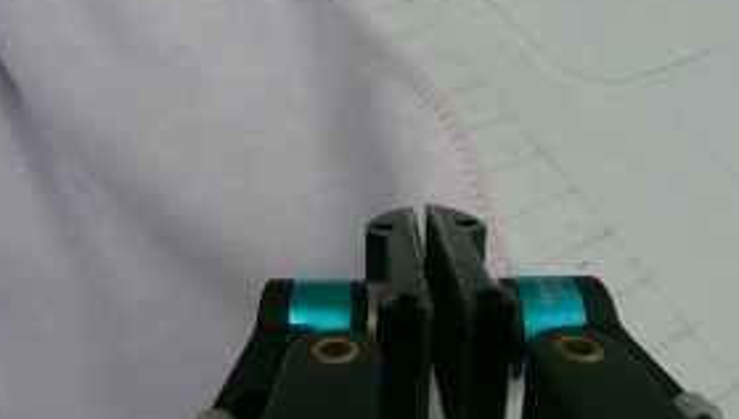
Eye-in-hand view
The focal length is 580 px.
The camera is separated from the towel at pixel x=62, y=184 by 6.5 inches.
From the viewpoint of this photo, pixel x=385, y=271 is 3.6 inches away.
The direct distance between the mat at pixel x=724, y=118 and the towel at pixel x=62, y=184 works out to 9.3 inches.
